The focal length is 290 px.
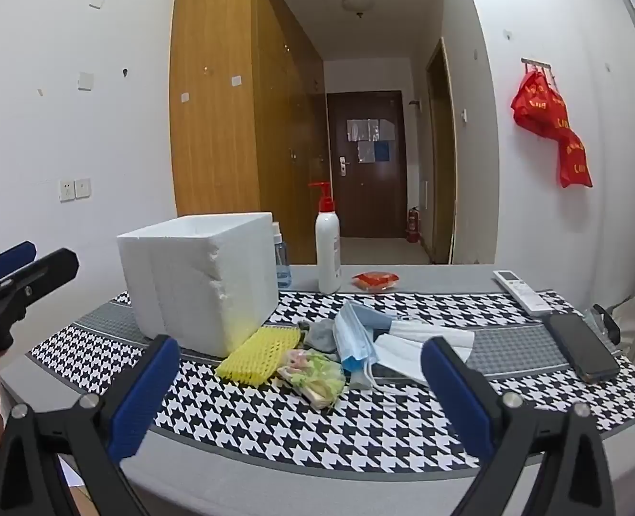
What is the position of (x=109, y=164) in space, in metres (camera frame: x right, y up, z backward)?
(-1.015, 0.461, -1.116)

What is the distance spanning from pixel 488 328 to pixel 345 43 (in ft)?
12.071

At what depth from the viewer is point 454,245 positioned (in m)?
2.105

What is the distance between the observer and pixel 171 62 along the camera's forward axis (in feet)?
4.605

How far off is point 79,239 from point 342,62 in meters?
3.871

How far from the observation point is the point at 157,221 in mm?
1524

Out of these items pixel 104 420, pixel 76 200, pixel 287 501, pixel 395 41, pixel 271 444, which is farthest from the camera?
pixel 395 41

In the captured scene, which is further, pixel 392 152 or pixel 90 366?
pixel 392 152

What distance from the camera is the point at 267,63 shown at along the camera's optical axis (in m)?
1.560

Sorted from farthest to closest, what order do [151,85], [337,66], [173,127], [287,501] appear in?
[337,66]
[173,127]
[151,85]
[287,501]

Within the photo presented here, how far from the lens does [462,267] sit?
62.0cm

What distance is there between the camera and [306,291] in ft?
1.813

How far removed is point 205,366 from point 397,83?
4.115m

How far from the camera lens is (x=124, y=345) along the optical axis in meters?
0.364

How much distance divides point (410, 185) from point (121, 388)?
13.262ft

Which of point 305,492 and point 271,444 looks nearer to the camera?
point 305,492

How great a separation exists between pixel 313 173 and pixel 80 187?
2.281 m

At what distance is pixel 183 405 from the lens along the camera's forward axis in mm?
260

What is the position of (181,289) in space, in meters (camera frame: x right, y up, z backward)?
(-0.165, -0.039, -0.329)

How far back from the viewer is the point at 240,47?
1321mm

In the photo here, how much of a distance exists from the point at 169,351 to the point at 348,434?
0.203 m

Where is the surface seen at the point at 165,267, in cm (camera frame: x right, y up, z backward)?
(-18.7, -1.3, -32.7)

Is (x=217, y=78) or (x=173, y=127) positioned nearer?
(x=217, y=78)
